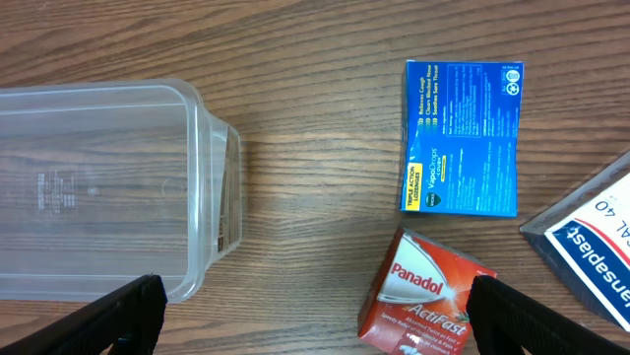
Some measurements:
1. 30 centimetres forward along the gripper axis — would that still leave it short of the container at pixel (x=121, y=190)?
no
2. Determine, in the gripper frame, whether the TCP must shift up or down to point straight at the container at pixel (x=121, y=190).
down
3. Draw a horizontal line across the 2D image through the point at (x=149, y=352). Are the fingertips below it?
no
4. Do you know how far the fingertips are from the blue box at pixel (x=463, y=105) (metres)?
0.194
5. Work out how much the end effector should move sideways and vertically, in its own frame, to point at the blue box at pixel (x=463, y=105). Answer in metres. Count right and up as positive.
0.108, 0.022
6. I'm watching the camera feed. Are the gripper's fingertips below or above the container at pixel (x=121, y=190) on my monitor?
below
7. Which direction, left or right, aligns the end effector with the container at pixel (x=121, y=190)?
left
